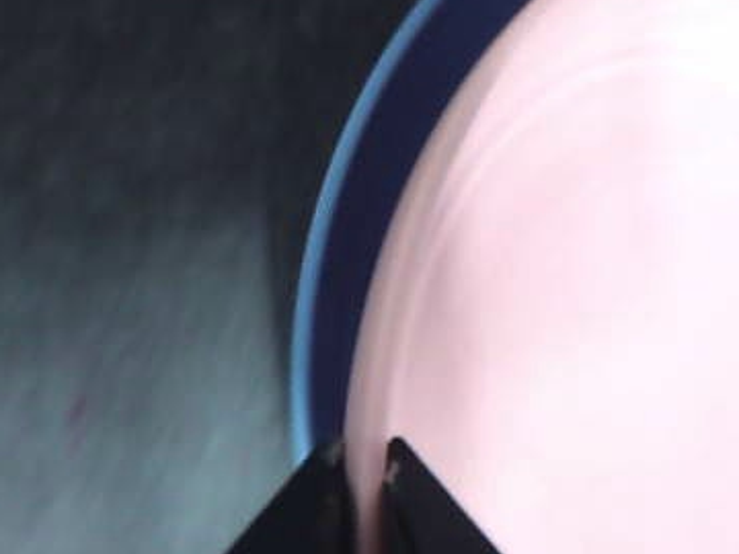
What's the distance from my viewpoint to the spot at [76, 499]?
0.168 m
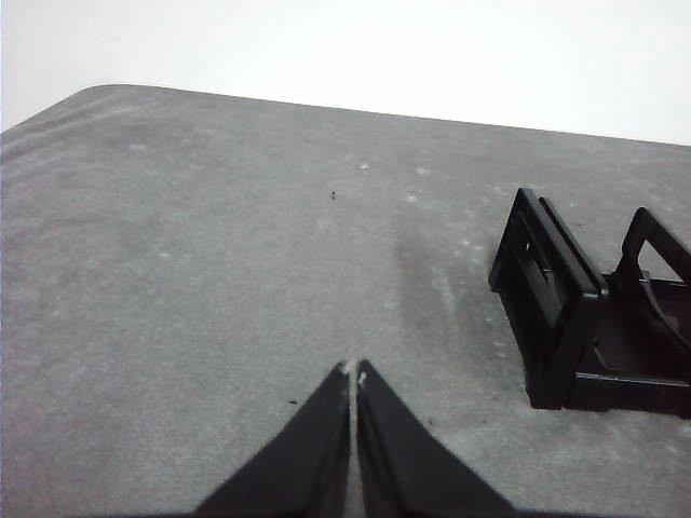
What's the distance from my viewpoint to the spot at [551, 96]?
0.679 m
